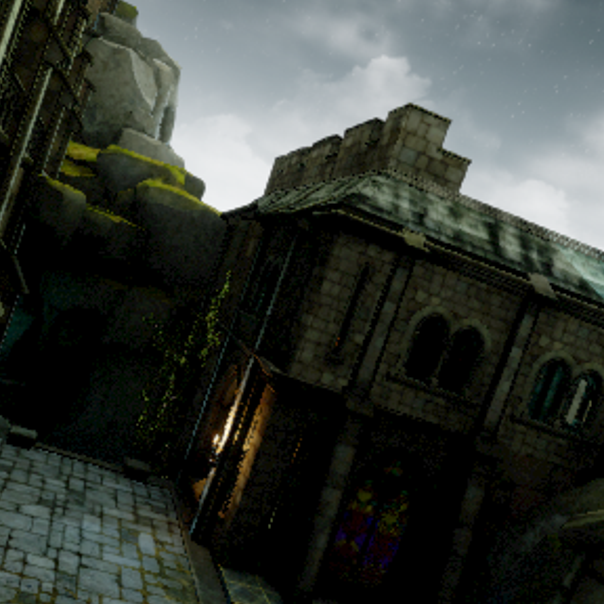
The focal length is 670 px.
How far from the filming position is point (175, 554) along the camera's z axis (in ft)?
57.5

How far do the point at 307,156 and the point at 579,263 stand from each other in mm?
12062

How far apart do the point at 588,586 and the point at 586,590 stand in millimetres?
33

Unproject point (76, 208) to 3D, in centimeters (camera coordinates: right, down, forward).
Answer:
(-828, -340, 2350)

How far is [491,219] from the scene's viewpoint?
63.4 ft

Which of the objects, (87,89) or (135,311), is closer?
(135,311)

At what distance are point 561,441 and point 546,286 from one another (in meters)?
4.35

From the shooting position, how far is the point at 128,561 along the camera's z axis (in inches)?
637

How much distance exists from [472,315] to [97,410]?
1573 cm

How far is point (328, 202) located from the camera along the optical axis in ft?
60.5

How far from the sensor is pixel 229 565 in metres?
17.4

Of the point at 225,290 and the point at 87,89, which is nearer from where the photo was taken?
the point at 225,290

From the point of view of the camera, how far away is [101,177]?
29726 mm

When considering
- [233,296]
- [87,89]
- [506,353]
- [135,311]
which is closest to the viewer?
[506,353]

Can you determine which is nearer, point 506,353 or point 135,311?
point 506,353

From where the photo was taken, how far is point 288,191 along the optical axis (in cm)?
2693

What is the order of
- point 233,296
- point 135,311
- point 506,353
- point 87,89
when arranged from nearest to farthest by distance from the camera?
point 506,353
point 233,296
point 135,311
point 87,89

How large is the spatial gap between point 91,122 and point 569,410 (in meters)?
27.8

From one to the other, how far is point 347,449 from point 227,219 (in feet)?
39.8

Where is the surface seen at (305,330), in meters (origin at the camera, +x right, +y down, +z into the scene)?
(-0.03, 0.70, 17.03)

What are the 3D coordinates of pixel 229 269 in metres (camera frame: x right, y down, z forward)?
(-3.00, -1.30, 26.35)

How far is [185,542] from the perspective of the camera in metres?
18.5

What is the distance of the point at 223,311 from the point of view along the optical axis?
84.7 ft
